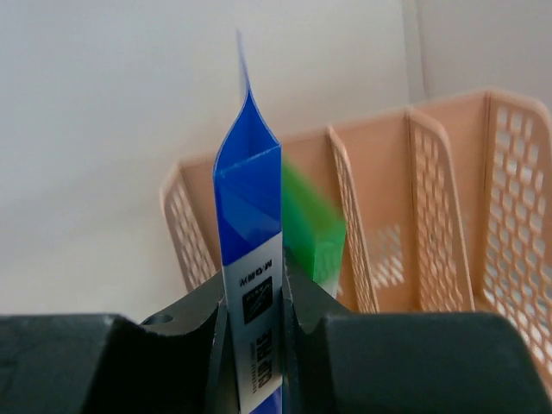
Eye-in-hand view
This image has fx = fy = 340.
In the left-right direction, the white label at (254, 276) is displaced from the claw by 0.1 centimetres to the left.
